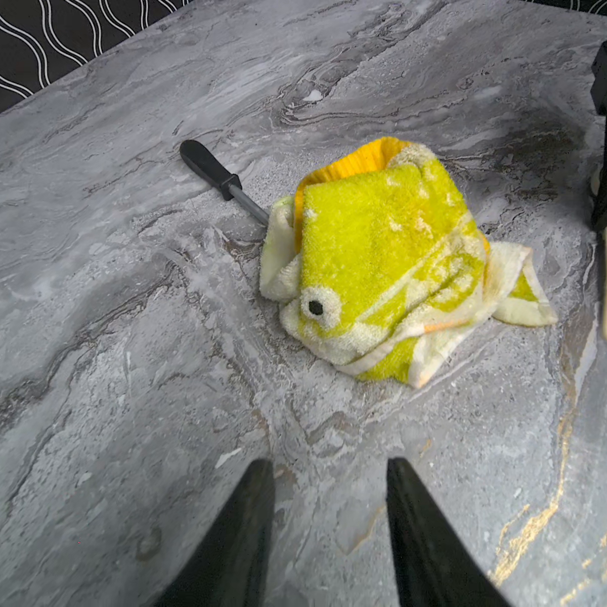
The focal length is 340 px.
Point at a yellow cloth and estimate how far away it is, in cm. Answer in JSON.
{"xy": [385, 272], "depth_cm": 17.5}
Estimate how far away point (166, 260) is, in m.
0.267
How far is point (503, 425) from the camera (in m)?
0.190
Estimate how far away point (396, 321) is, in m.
0.178
